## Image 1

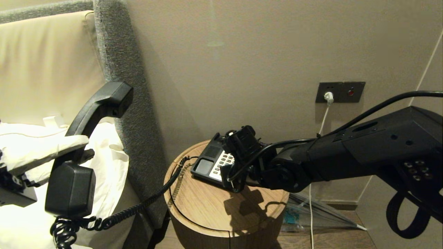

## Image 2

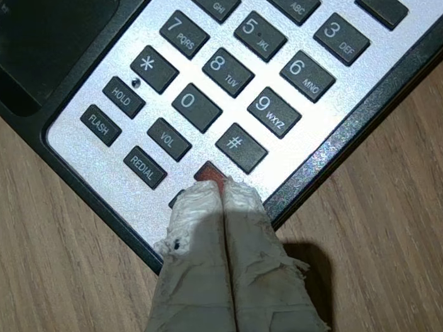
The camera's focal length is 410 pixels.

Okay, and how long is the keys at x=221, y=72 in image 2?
15 mm
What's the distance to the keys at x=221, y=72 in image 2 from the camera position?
132 mm
